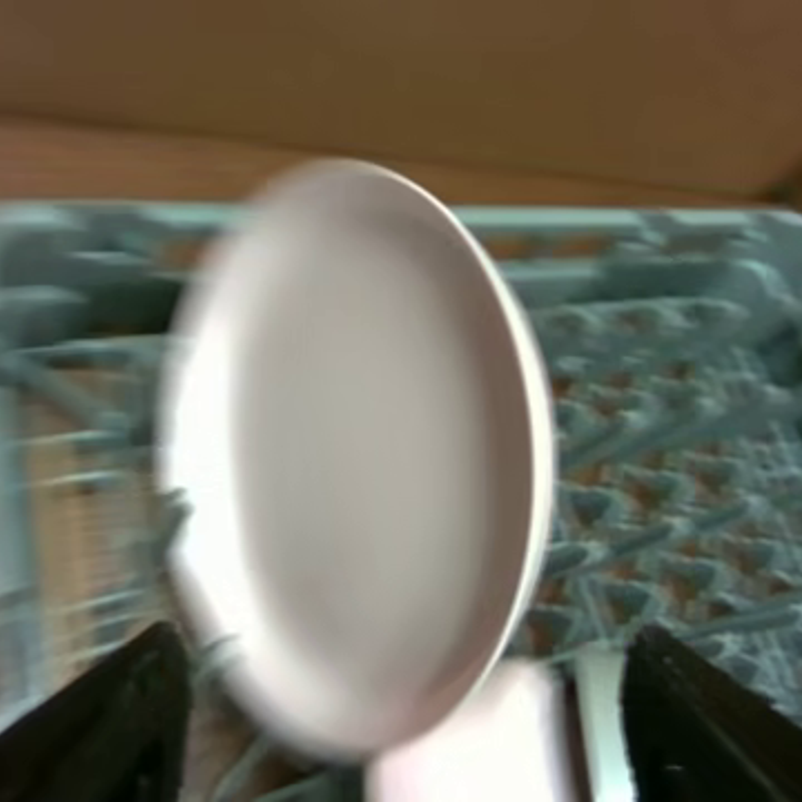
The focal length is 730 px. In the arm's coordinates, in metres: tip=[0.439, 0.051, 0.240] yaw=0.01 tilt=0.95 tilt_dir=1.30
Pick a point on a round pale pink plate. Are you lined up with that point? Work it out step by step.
Round pale pink plate: at (355, 448)
Going straight down, the gripper lands at: (190, 729)
Gap right in the picture ≈ 0.031 m
Gap up in the picture ≈ 0.086 m
Picture right, in the arm's axes = (cos(yaw), sin(yaw)) = (cos(0.01), sin(0.01)) = (1.000, 0.010)
Picture up, in the arm's axes = (-sin(yaw), cos(yaw)) = (-0.010, 1.000)
Move = gap right × picture right + gap up × picture up = 0.031 × (1.000, 0.010) + 0.086 × (-0.010, 1.000) = (0.030, 0.086) m
Target = tip + move = (0.439, 0.051) + (0.030, 0.086) = (0.469, 0.137) m
Distance to move = √(0.030² + 0.086²) = 0.091 m
Lined up (within 0.02 m)? 0.091 ≥ 0.02, so no
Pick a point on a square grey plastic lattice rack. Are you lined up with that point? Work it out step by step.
Square grey plastic lattice rack: at (745, 402)
Going straight down, the gripper lands at: (190, 729)
Gap right in the picture ≈ 0.317 m
Gap up in the picture ≈ 0.199 m
Picture right, in the arm's axes = (cos(yaw), sin(yaw)) = (cos(0.01), sin(0.01)) = (1.000, 0.010)
Picture up, in the arm's axes = (-sin(yaw), cos(yaw)) = (-0.010, 1.000)
Move = gap right × picture right + gap up × picture up = 0.317 × (1.000, 0.010) + 0.199 × (-0.010, 1.000) = (0.315, 0.202) m
Target = tip + move = (0.439, 0.051) + (0.315, 0.202) = (0.754, 0.253) m
Distance to move = √(0.315² + 0.202²) = 0.374 m
Lined up (within 0.02 m)? 0.374 ≥ 0.02, so no
